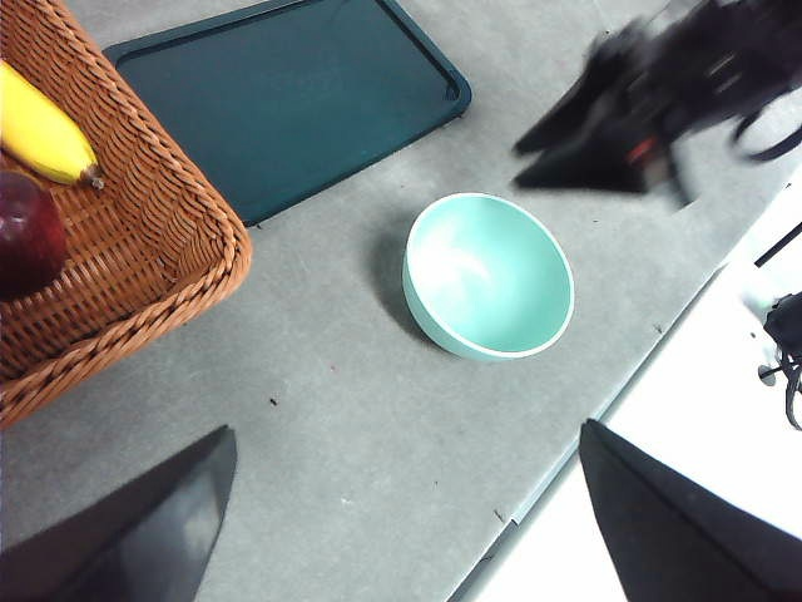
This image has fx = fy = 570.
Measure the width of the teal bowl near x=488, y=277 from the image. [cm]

12.3 cm

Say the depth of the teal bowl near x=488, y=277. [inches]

17.4 in

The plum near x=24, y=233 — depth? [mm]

272 mm

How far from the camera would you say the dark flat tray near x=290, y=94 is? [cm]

44.1 cm

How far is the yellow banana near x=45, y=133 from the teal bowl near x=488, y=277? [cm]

29.9 cm

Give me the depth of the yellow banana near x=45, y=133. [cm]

31.1 cm

